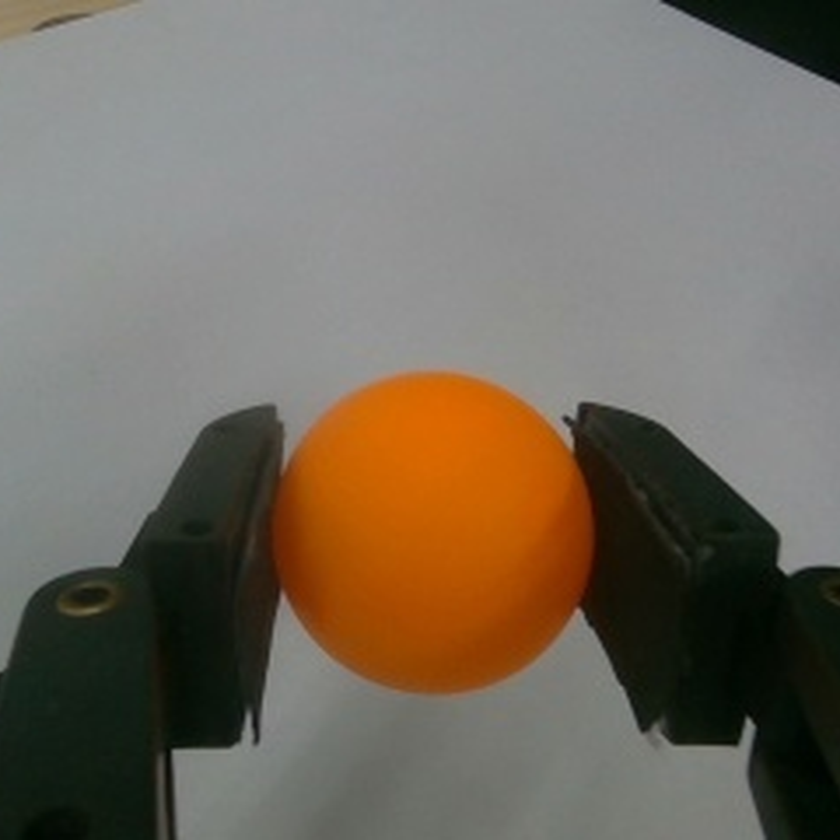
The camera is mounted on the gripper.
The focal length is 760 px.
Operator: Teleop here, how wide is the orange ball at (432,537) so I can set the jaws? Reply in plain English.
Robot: The true width of the orange ball at (432,537) is 35 millimetres.
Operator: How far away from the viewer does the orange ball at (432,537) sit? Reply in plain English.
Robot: The range from the camera to the orange ball at (432,537) is 74 millimetres.
